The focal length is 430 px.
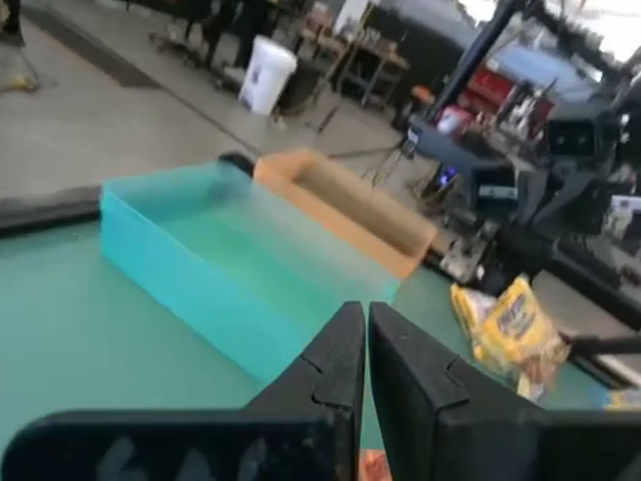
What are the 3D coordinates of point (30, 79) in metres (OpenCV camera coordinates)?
(-1.805, -1.000, 2.699)

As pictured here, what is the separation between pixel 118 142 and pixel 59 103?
1.528 ft

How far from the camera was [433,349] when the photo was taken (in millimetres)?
77

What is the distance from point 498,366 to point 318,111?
4841 millimetres

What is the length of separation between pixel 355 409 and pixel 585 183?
39.3cm

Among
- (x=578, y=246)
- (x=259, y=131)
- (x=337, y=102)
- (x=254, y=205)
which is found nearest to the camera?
(x=254, y=205)

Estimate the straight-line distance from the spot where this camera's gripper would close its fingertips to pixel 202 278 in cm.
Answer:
25.1

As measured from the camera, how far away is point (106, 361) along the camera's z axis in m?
0.309

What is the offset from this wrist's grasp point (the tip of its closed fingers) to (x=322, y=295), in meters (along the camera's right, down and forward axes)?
(-0.009, 0.044, 0.391)

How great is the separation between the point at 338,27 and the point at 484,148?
171.50 inches

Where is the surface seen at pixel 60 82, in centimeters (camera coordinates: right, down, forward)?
(-171.1, -104.3, 286.1)

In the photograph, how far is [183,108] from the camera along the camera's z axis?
11.340 ft

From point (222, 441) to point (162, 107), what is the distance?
3.603 m

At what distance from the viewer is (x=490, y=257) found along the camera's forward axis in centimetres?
67.5

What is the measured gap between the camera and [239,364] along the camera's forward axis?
13.93 inches

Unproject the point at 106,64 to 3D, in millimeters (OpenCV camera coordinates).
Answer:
(-1724, -1413, 3495)

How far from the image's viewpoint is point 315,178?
693mm

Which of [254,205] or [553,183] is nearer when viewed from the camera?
[553,183]

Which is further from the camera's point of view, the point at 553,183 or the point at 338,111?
the point at 338,111

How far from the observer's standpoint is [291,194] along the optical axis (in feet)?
1.861

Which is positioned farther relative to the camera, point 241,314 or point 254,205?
point 254,205

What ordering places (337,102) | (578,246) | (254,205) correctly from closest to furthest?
1. (254,205)
2. (578,246)
3. (337,102)

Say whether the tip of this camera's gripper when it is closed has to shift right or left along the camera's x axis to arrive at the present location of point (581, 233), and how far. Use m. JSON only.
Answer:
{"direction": "right", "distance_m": 0.223}

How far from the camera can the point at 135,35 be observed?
14.943ft

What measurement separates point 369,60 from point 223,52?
173.1 cm

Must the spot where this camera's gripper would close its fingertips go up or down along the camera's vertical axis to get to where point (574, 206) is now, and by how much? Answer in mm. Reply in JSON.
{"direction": "up", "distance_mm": 50}

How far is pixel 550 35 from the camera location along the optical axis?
104.0 cm
